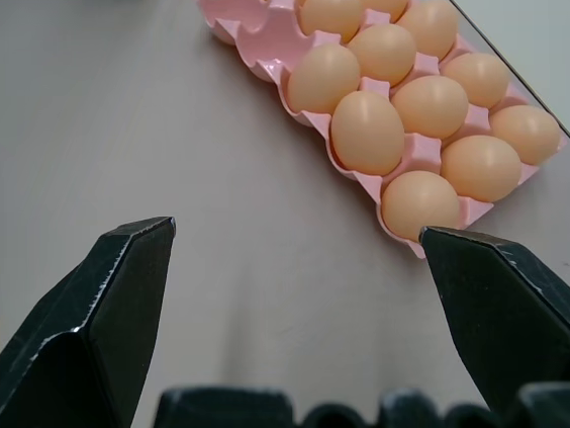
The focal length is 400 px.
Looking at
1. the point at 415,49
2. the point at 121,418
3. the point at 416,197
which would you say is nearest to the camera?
the point at 121,418

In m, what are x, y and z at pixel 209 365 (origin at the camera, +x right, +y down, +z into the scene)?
(-0.035, 0.070, 0.184)

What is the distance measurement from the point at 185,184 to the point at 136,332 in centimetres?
15.9

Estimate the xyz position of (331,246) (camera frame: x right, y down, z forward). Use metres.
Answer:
(0.026, 0.018, 0.222)

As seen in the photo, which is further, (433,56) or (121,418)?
(433,56)

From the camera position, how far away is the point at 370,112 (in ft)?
0.692

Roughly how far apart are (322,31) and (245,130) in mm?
79

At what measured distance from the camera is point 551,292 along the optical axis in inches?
2.55

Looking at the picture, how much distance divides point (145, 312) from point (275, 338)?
0.411 ft

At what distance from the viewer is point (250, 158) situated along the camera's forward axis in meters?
0.240

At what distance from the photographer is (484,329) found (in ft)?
0.257

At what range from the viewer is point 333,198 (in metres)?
0.237

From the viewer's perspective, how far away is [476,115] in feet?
0.778

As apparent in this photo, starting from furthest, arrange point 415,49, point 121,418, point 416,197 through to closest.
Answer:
point 415,49
point 416,197
point 121,418

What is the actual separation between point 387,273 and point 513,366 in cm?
15.1

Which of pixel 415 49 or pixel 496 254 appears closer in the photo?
pixel 496 254

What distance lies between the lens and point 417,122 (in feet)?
0.746

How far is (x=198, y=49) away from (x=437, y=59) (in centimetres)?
15.9

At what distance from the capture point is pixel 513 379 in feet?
0.231

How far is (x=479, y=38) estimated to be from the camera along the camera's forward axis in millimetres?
322

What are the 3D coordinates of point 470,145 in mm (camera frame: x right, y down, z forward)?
(103, -38, 223)
